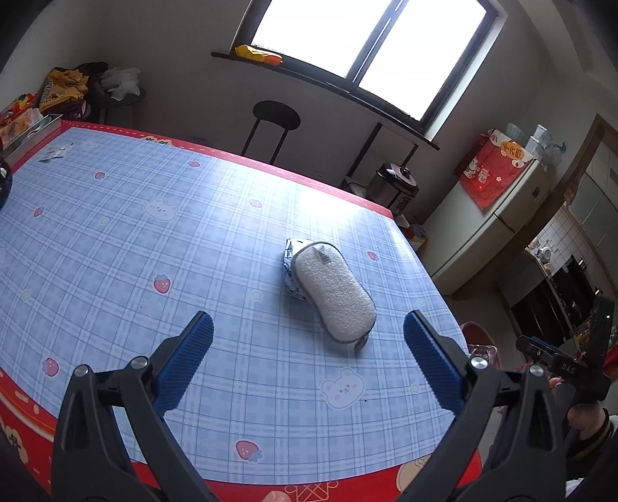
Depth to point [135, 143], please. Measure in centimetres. 43.3 centimetres
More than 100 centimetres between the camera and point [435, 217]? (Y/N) Y
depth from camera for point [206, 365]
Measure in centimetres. 23.1 centimetres
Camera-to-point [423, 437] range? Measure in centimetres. 24.8 centimetres
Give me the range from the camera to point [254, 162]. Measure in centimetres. 57.2 centimetres
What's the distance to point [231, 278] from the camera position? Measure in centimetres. 32.7 centimetres
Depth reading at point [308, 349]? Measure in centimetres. 30.1 centimetres
